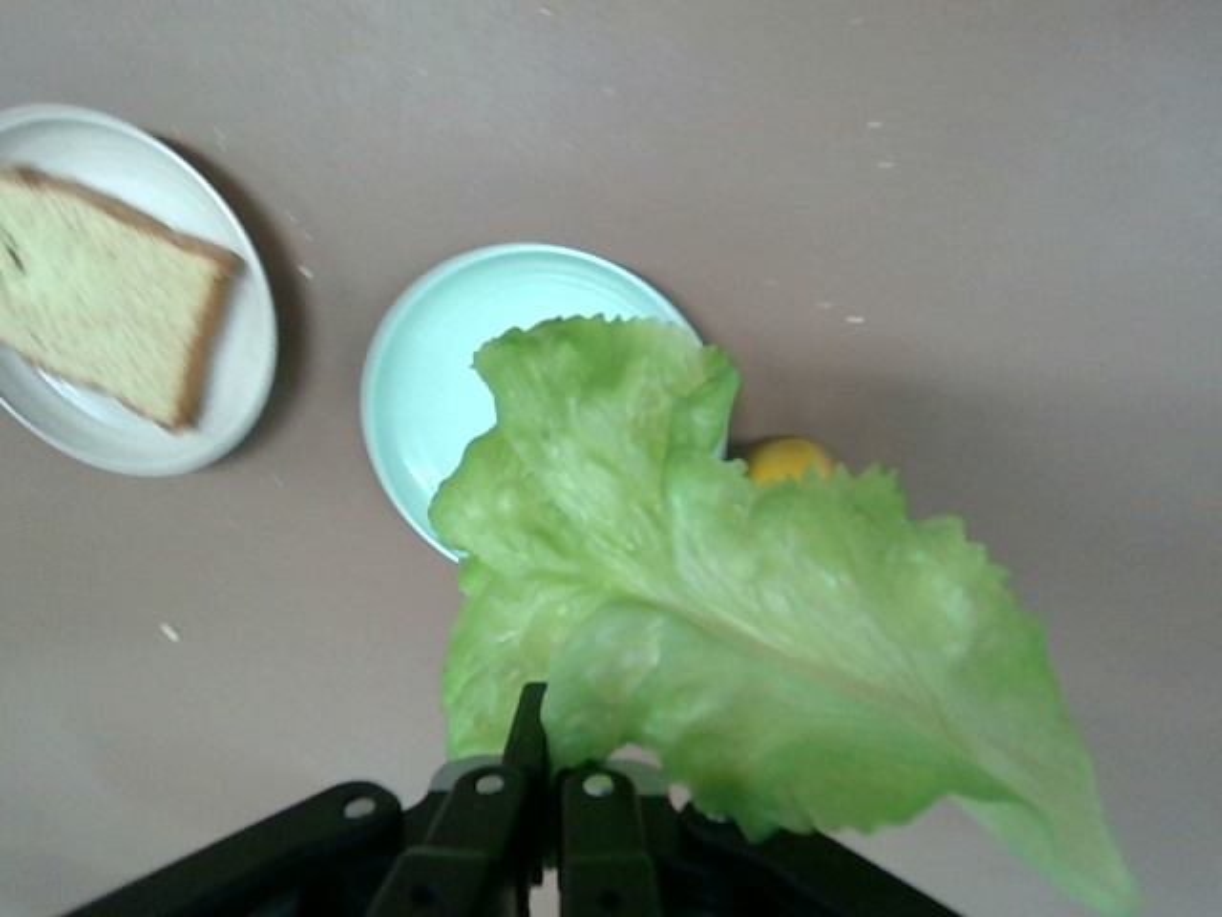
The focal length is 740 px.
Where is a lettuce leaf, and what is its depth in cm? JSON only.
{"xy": [825, 660], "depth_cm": 11.7}
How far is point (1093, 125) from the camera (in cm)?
34.8
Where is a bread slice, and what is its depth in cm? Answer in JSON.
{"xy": [111, 297], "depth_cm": 41.1}
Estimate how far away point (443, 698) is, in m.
0.149
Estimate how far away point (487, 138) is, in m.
0.381
